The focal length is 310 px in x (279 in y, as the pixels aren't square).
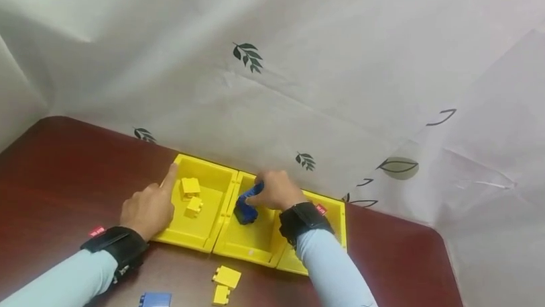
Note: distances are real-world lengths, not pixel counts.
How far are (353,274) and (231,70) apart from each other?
405 millimetres

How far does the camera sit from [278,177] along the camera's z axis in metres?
0.53

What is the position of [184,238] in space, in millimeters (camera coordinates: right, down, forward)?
(-147, 158, 520)

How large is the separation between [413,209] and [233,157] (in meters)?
0.48

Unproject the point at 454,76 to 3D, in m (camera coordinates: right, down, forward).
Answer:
(0.310, -0.145, 0.526)

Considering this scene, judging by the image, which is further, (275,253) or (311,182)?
(311,182)

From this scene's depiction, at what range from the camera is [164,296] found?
18.37 inches

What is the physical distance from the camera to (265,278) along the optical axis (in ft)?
1.81

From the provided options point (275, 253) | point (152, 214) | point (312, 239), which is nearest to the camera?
point (312, 239)

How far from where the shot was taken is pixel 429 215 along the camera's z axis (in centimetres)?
78.2

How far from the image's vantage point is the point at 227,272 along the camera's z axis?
52.6 cm

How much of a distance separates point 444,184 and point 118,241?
2.219ft

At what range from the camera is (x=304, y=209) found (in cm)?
45.2

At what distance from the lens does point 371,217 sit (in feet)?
2.51

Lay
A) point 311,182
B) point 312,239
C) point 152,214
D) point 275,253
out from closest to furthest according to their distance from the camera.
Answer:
point 312,239 < point 152,214 < point 275,253 < point 311,182

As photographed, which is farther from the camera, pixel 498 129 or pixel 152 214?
pixel 498 129

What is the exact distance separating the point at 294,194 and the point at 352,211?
353 millimetres

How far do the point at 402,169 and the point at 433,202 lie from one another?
0.566ft

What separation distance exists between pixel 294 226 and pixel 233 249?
0.472 feet

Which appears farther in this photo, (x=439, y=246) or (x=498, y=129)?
(x=439, y=246)

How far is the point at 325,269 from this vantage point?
39.6 centimetres

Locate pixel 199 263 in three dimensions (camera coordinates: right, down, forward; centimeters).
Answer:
(-12.8, 21.5, 53.7)

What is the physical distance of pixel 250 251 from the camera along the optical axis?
21.07 inches
